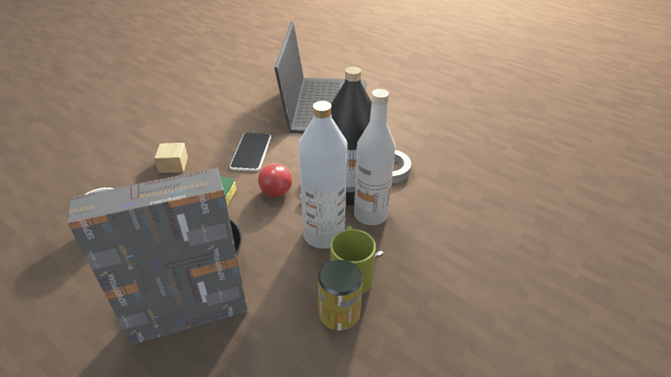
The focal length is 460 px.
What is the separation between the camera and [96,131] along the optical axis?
1.27 metres

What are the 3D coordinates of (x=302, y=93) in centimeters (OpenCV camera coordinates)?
(-10.2, -29.1, 141.3)

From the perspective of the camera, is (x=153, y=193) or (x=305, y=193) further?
(x=305, y=193)

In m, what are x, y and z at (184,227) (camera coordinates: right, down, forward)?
(-0.217, 0.056, 0.665)

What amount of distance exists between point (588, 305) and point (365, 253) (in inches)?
16.59

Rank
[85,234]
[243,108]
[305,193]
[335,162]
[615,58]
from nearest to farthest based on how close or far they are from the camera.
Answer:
1. [85,234]
2. [335,162]
3. [305,193]
4. [243,108]
5. [615,58]

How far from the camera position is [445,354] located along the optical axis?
30.61 inches

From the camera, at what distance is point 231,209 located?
1042mm

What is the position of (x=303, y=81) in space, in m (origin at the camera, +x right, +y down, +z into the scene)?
(-0.101, -0.339, 1.469)

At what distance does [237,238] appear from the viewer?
92.2cm

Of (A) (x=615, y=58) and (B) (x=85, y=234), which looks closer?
(B) (x=85, y=234)

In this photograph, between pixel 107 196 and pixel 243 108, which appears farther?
pixel 243 108

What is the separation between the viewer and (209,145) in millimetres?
1226

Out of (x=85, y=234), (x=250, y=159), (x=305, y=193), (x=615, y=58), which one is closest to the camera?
(x=85, y=234)

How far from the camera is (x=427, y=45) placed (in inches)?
67.49

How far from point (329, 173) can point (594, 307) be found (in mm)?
545

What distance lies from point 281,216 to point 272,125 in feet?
1.22

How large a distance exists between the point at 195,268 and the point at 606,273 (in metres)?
0.77

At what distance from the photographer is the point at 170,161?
1.11 metres

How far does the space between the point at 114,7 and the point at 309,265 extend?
1.68 m

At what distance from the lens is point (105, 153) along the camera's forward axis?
3.922ft

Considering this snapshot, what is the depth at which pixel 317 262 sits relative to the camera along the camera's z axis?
0.93 meters

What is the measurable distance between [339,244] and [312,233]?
80 millimetres
